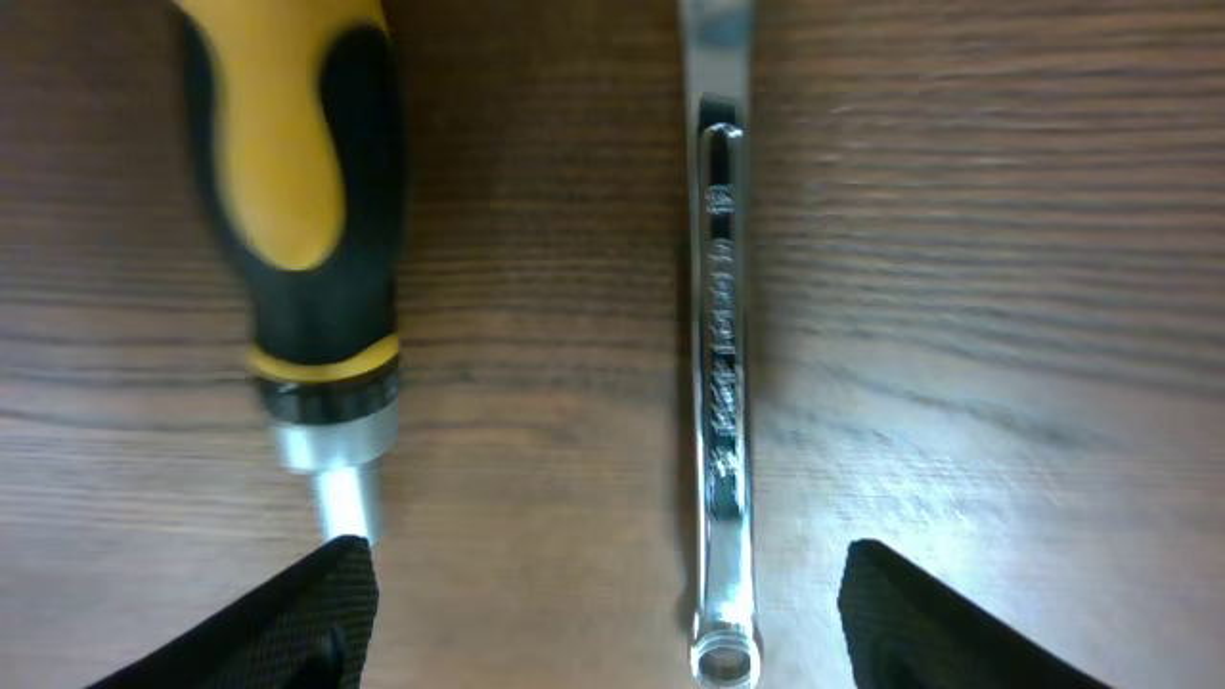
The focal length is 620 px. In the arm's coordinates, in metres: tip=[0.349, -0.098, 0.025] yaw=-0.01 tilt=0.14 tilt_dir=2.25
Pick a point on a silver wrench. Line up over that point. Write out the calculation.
Silver wrench: pixel (730, 596)
Where the gripper would land: (621, 462)
Offset right in the image ≈ 0.024 m
Offset up in the image ≈ -0.027 m
Image right, in the arm's axes = (cos(yaw), sin(yaw)) = (cos(-0.01), sin(-0.01)) = (1.000, -0.010)
Image up, in the arm's axes = (-sin(yaw), cos(yaw)) = (0.010, 1.000)
Move = offset right × image right + offset up × image up = 0.024 × (1.000, -0.010) + (-0.027) × (0.010, 1.000) = (0.024, -0.027) m
New position = tip + move = (0.349, -0.098) + (0.024, -0.027) = (0.373, -0.125) m
Distance to move = √(0.024² + (-0.027)²) = 0.036 m
Already lined up (within 0.02 m)? 0.036 ≥ 0.02, so no
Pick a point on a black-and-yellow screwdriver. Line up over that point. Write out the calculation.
Black-and-yellow screwdriver: pixel (295, 133)
Where the gripper would land: (621, 462)
Offset right in the image ≈ -0.042 m
Offset up in the image ≈ 0.063 m
Image right, in the arm's axes = (cos(yaw), sin(yaw)) = (cos(-0.01), sin(-0.01)) = (1.000, -0.010)
Image up, in the arm's axes = (-sin(yaw), cos(yaw)) = (0.010, 1.000)
Move = offset right × image right + offset up × image up = -0.042 × (1.000, -0.010) + 0.063 × (0.010, 1.000) = (-0.041, 0.063) m
New position = tip + move = (0.349, -0.098) + (-0.041, 0.063) = (0.308, -0.035) m
Distance to move = √((-0.041)² + 0.063²) = 0.075 m
Already lined up (within 0.02 m)? 0.075 ≥ 0.02, so no
